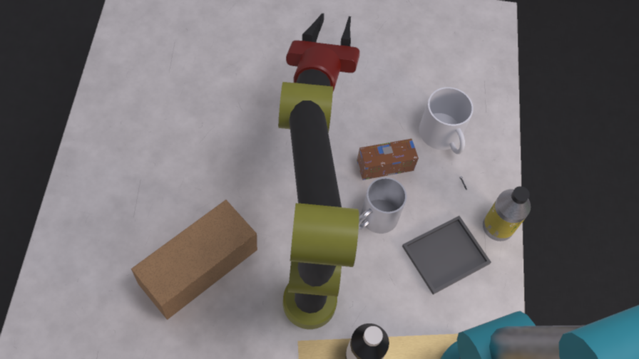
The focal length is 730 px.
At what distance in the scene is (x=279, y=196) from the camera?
1.45 meters

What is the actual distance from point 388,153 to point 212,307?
451mm

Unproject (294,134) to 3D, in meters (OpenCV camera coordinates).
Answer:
(-0.038, -0.067, 1.096)

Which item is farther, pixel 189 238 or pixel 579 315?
pixel 579 315

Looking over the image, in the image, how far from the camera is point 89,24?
8.090 feet

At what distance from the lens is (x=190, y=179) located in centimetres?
145.7

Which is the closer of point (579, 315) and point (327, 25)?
point (327, 25)

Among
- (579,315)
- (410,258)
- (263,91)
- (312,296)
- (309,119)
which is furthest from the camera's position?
(579,315)

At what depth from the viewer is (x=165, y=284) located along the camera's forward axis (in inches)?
49.91

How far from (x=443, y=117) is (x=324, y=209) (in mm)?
702

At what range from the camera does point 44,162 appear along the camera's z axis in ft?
7.28

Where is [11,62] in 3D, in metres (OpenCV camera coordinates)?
(-1.001, -0.381, 2.376)

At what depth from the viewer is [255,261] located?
4.546 ft

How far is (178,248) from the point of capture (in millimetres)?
1300

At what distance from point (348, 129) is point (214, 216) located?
365mm

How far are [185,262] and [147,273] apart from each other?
0.07 meters

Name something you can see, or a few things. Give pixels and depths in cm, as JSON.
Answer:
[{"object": "bottle", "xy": [368, 342], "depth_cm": 118.7}, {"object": "mug", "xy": [448, 112], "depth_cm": 155.2}]

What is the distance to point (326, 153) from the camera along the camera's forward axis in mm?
1045
